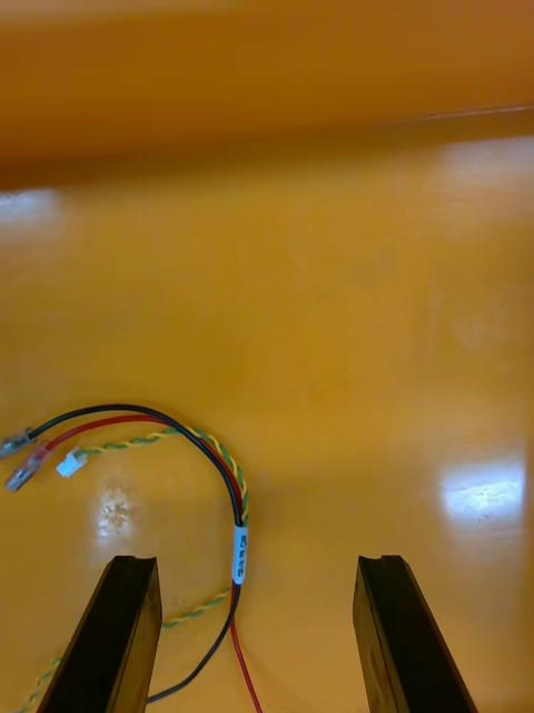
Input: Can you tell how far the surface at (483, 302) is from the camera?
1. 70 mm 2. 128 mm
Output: 2. 128 mm
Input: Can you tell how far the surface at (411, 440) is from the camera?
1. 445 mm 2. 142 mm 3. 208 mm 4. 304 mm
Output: 2. 142 mm
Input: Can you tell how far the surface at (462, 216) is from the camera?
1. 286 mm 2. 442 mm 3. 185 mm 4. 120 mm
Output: 4. 120 mm
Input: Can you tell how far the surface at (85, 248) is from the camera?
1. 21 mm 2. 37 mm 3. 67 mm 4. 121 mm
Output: 4. 121 mm
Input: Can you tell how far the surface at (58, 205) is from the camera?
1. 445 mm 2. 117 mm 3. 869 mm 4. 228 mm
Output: 2. 117 mm
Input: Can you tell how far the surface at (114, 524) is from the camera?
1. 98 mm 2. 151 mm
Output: 2. 151 mm
